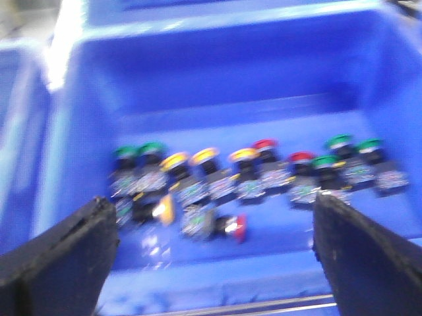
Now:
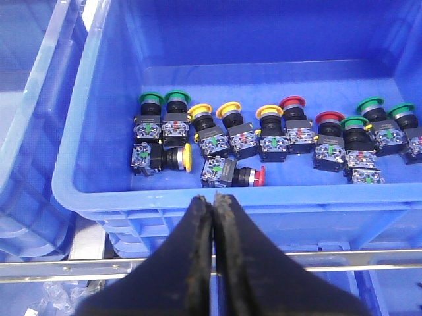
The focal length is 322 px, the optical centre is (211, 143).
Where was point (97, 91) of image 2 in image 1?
[69, 165]
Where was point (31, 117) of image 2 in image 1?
[3, 201]
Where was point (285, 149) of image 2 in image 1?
[262, 193]
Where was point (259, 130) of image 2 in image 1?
[236, 175]
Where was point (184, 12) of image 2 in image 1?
[153, 66]
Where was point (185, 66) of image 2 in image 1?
[159, 112]
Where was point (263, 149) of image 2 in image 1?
[240, 195]
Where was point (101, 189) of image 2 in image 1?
hidden
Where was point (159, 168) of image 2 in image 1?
[140, 223]
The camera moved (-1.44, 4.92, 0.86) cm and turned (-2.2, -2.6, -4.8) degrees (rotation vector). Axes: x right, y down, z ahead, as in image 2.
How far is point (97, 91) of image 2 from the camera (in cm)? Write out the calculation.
In image 1: (69, 165)
Lens distortion: small
Without the rotation = (69, 165) rotated by (2.2, 2.6, 4.8) degrees = (85, 141)
Shift in y = 141 − 91 = 50 px
Pixels from centre = 141 − 143 = -2 px
Depth = (focal length × move down − pixels from centre × move ahead) / shift = (322 × 4.92 − (-2) × 0.86) / 50 = (1584.24 − (-1.72)) / 50 = 1585.96 / 50 = 31.7 cm
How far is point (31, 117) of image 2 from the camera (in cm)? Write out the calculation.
In image 1: (3, 201)
Lens distortion: small
Without the rotation = (3, 201) rotated by (2.2, 2.6, 4.8) degrees = (21, 171)
Shift in y = 171 − 117 = 54 px
Pixels from centre = 171 − 143 = 28 px
Depth = (focal length × move down − pixels from centre × move ahead) / shift = (322 × 4.92 − 28 × 0.86) / 54 = (1584.24 − 24.08) / 54 = 1560.16 / 54 = 28.9 cm
